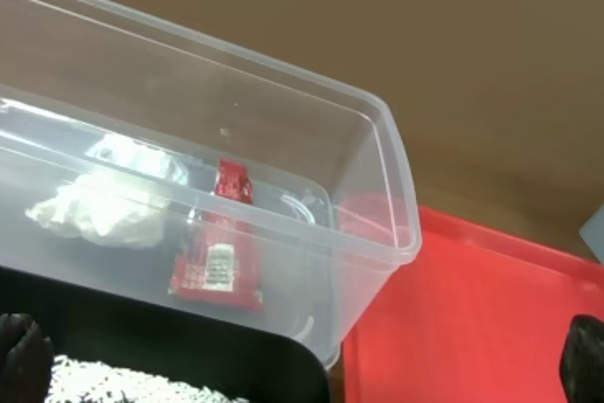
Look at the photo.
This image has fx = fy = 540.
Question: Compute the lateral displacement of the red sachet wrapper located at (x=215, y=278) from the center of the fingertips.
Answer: 4.4 cm left

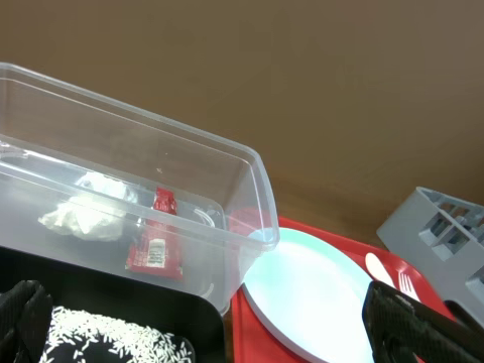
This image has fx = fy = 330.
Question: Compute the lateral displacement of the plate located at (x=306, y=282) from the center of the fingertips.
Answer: 11.4 cm right

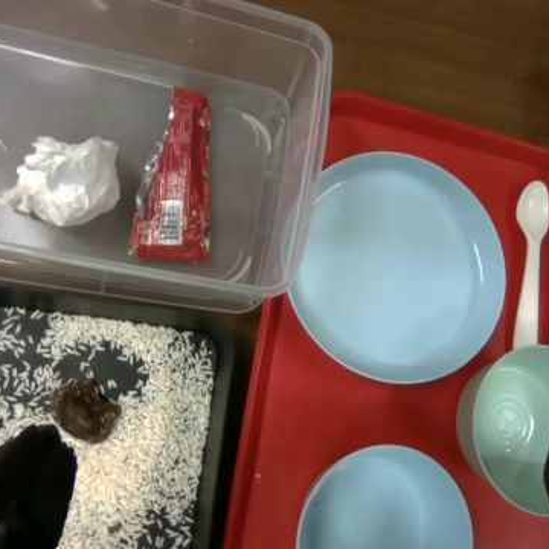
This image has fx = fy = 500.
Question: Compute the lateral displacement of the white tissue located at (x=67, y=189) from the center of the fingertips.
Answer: 15.3 cm left

